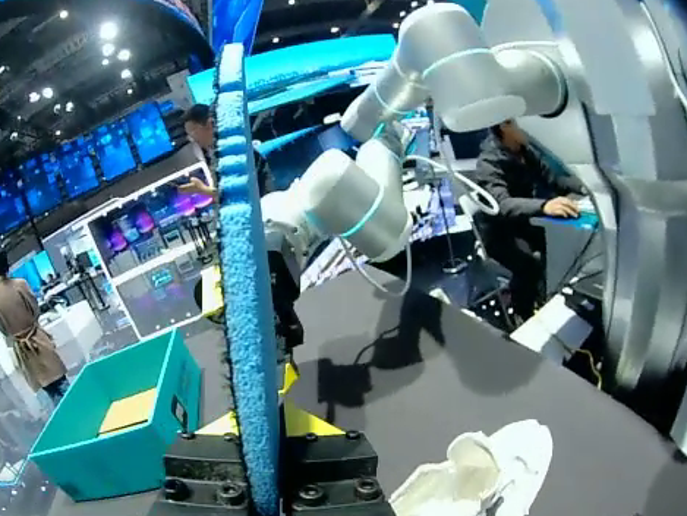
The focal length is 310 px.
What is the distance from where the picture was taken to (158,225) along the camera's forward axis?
472.6 centimetres

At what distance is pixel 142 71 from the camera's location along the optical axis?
3894 mm

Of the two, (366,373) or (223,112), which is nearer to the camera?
(223,112)

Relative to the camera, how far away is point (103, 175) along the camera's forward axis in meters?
4.285

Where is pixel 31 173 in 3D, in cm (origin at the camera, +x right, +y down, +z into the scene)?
(-576.3, -191.3, 348.6)

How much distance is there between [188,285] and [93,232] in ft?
7.214

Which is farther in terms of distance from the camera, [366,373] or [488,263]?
[488,263]

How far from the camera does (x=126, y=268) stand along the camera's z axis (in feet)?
14.738

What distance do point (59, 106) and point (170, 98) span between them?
2.171 m

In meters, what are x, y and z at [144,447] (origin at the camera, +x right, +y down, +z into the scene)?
(-0.281, 0.276, 0.319)

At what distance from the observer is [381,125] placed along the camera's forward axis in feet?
2.041

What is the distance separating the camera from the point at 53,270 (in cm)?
389.7

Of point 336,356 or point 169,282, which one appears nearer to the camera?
point 336,356

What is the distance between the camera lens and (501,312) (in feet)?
5.842

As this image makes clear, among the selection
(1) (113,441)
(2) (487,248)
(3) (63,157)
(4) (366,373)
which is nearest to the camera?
(1) (113,441)

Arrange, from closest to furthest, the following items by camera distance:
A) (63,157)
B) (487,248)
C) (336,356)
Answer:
(336,356), (487,248), (63,157)

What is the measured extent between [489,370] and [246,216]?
526 millimetres

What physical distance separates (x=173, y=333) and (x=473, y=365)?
0.639 m

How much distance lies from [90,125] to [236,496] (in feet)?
21.454

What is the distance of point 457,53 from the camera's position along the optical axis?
0.327m

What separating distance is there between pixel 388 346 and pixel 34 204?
6.726 metres

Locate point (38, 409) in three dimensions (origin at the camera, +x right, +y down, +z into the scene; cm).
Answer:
(-378.5, 186.4, 210.3)

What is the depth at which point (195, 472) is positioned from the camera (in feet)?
0.195
